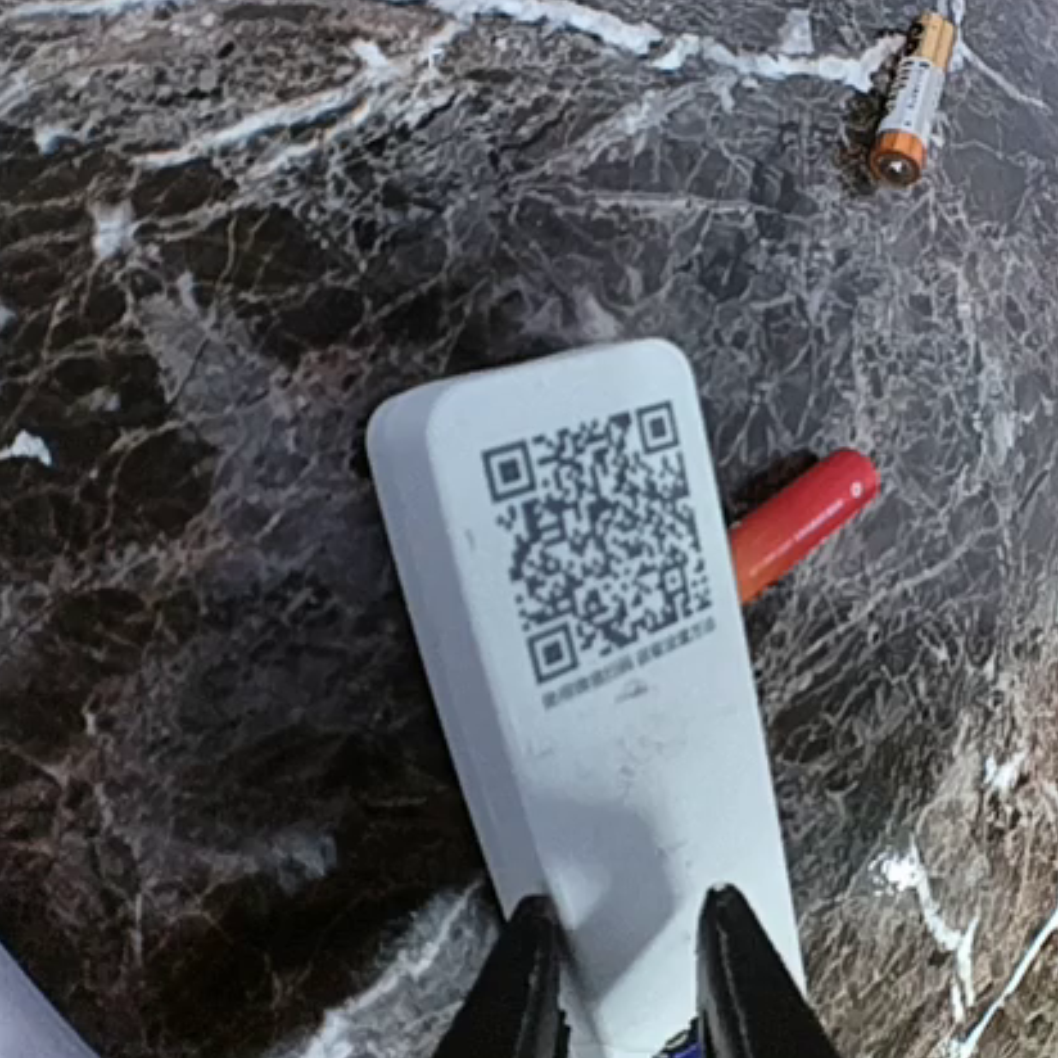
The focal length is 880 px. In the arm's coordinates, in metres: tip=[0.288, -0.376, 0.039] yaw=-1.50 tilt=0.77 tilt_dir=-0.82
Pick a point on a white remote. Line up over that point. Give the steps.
White remote: pixel (545, 489)
Spot straight below the gripper: (621, 920)
Error right in the picture ≈ -0.008 m
Error up in the picture ≈ 0.052 m
Picture right, in the arm's axes = (cos(yaw), sin(yaw)) = (cos(-1.50), sin(-1.50)) = (0.071, -0.997)
Picture up, in the arm's axes = (-sin(yaw), cos(yaw)) = (0.997, 0.071)
Move = error right · picture right + error up · picture up = -0.008 · (0.071, -0.997) + 0.052 · (0.997, 0.071) = (0.051, 0.012) m
New position = tip + move = (0.288, -0.376) + (0.051, 0.012) = (0.339, -0.364) m
Length of the move = √(0.051² + 0.012²) = 0.052 m
Lined up before moving (within 0.02 m)? 0.052 ≥ 0.02, so no
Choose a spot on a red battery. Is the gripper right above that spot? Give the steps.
Red battery: pixel (830, 494)
Spot straight below the gripper: (621, 920)
Error right in the picture ≈ 0.050 m
Error up in the picture ≈ 0.050 m
Picture right, in the arm's axes = (cos(yaw), sin(yaw)) = (cos(-1.50), sin(-1.50)) = (0.071, -0.997)
Picture up, in the arm's axes = (-sin(yaw), cos(yaw)) = (0.997, 0.071)
Move = error right · picture right + error up · picture up = 0.050 · (0.071, -0.997) + 0.050 · (0.997, 0.071) = (0.053, -0.046) m
New position = tip + move = (0.288, -0.376) + (0.053, -0.046) = (0.341, -0.422) m
Length of the move = √(0.053² + (-0.046)²) = 0.070 m
Lined up (within 0.02 m)? 0.070 ≥ 0.02, so no
